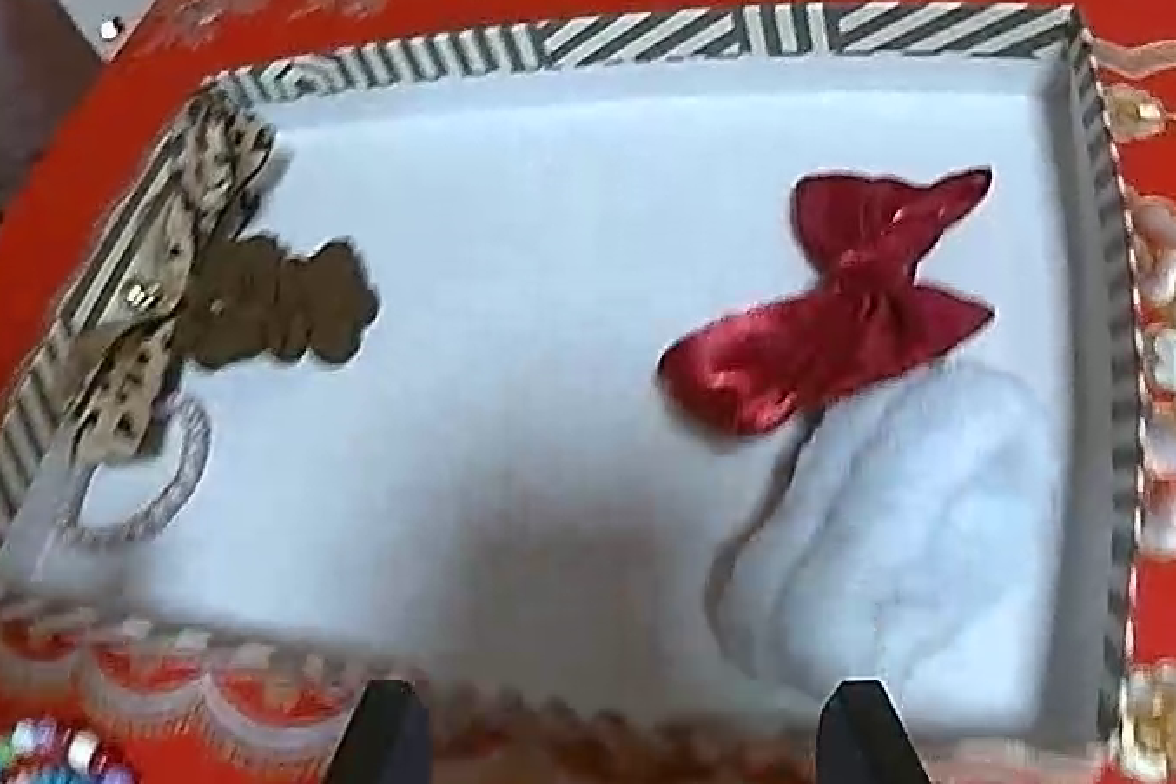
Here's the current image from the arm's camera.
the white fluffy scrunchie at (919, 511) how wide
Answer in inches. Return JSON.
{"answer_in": 2.2}

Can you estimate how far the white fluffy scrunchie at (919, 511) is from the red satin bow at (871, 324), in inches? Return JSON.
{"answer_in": 2.3}

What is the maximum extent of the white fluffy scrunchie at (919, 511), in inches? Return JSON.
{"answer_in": 3.5}

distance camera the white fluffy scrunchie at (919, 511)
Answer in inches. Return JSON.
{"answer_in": 8.2}

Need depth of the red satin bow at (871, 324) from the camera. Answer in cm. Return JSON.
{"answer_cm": 25.0}

